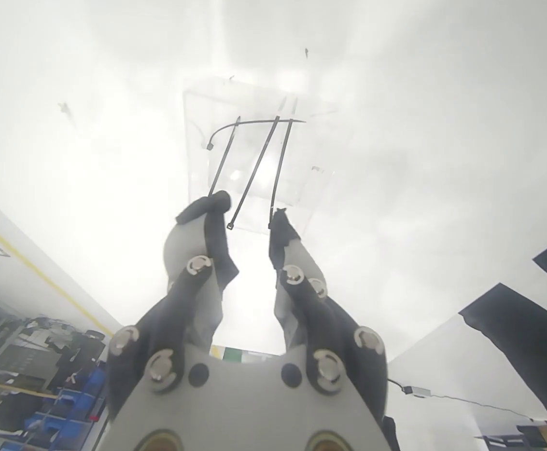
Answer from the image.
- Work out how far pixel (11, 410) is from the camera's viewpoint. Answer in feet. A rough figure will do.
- Maybe 10 ft.
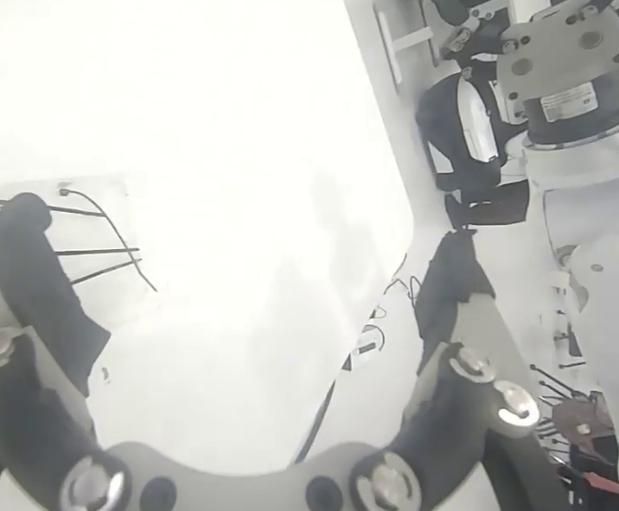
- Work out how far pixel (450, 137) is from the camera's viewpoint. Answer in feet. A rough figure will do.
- Maybe 8 ft.
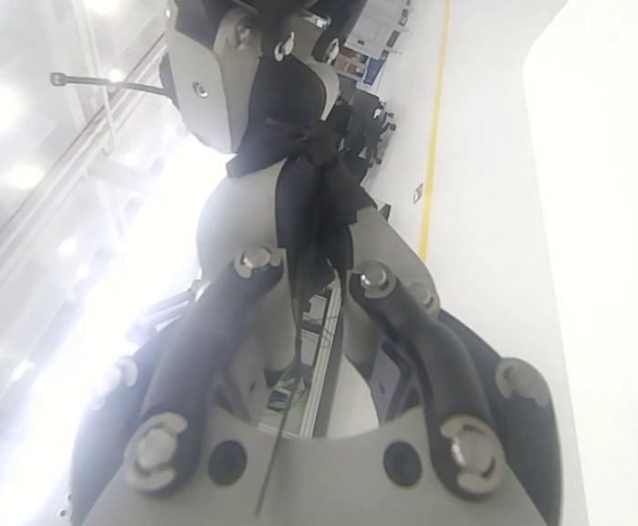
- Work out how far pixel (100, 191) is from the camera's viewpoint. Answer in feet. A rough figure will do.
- Maybe 37 ft.
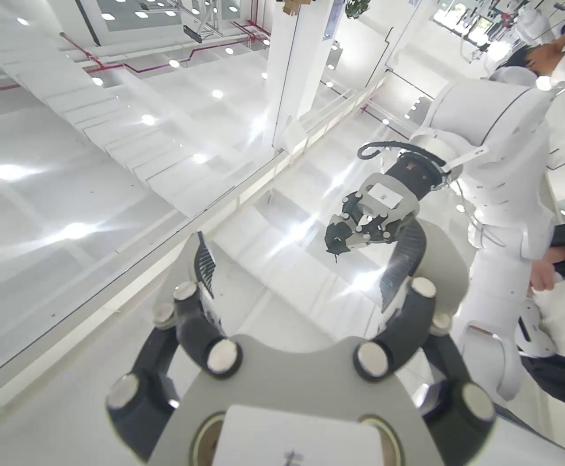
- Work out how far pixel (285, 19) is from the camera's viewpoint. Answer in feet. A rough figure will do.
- Maybe 17 ft.
